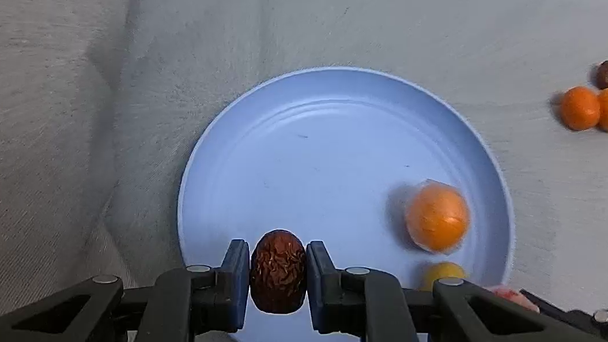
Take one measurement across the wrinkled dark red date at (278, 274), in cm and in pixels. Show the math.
Physical size ≈ 2.8 cm
Opposite edges: (278, 229), (278, 314)
Size in pixels = 314 - 229 = 85 px
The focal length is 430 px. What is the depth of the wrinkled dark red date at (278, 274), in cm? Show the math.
Distance from the camera = focal length * physical size / size in pixels = 430 * 2.8 / 85 = 14.2 cm
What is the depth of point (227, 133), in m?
0.259
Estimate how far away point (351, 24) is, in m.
0.340
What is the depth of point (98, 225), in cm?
23.0
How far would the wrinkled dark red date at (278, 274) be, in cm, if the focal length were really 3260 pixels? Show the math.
Distance from the camera = focal length * physical size / size in pixels = 3260 * 2.8 / 85 = 107.4 cm
